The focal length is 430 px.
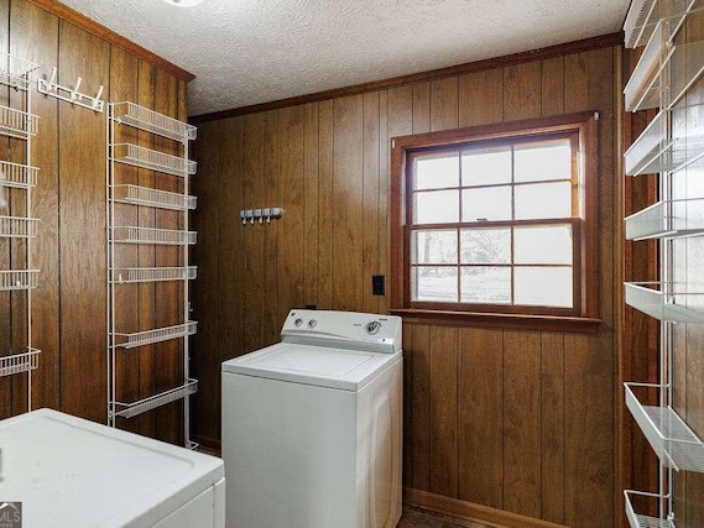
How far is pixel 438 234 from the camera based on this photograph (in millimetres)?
2519

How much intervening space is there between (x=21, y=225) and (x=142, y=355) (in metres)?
0.86

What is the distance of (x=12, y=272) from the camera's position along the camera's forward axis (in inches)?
63.6

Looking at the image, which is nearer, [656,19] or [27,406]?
[656,19]

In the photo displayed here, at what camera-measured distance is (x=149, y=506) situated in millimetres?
834

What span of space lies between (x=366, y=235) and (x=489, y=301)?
0.80 m

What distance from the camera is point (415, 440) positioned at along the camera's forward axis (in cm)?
245

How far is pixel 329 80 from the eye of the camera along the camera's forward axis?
2.56 metres

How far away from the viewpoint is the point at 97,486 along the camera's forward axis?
910mm

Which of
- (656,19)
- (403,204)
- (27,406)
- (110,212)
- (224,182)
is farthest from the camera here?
(224,182)

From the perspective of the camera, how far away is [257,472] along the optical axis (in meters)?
1.87

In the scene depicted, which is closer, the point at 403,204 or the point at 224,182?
the point at 403,204

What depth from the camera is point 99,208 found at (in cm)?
200

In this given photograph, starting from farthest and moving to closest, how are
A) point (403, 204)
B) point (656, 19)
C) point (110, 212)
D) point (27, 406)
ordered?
point (403, 204), point (110, 212), point (27, 406), point (656, 19)

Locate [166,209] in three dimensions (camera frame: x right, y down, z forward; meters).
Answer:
(-1.04, -0.31, 2.36)

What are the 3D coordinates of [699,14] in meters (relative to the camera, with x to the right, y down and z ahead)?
(0.85, -0.61, 1.06)

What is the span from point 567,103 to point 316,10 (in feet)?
4.29

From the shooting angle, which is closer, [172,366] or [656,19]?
[656,19]

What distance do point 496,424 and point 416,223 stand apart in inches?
47.0

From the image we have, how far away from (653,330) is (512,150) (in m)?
1.11

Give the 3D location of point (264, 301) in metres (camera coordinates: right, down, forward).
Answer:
(-0.60, 0.25, 2.90)

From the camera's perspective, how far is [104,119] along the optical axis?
2.02 metres

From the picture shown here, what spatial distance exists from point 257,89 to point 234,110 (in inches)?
16.0
